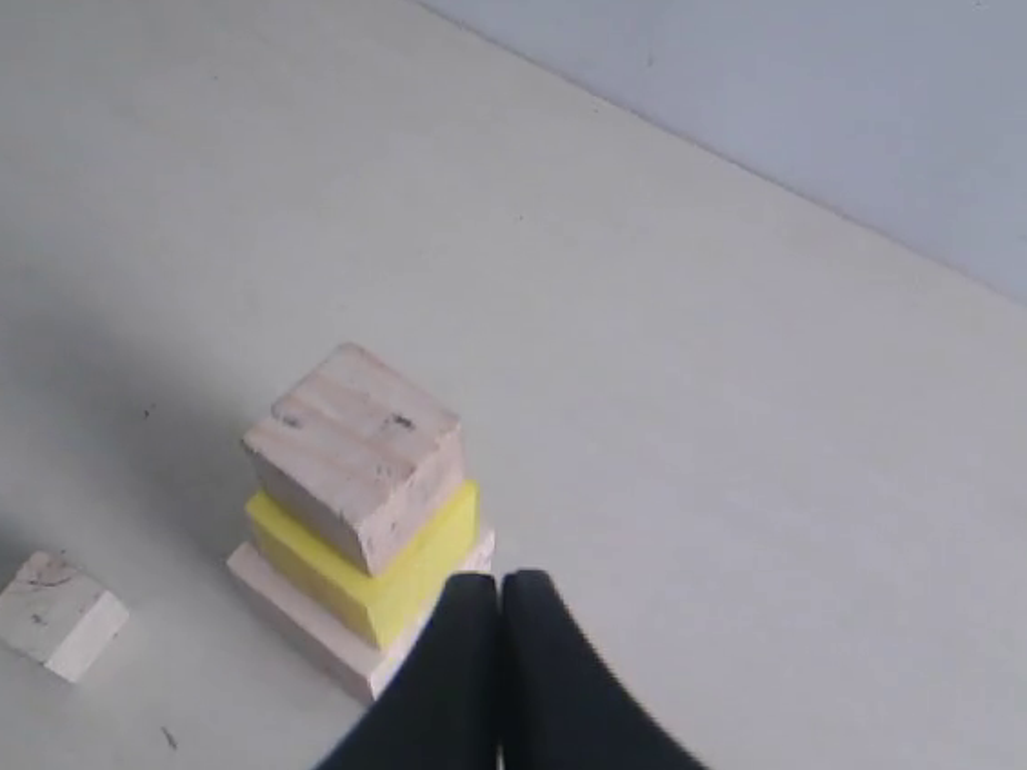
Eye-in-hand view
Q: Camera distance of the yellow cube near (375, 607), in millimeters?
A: I'd say 321 mm.
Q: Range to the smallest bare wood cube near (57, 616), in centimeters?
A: 41.0 cm, roughly.
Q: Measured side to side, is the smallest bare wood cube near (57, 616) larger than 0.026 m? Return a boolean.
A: True
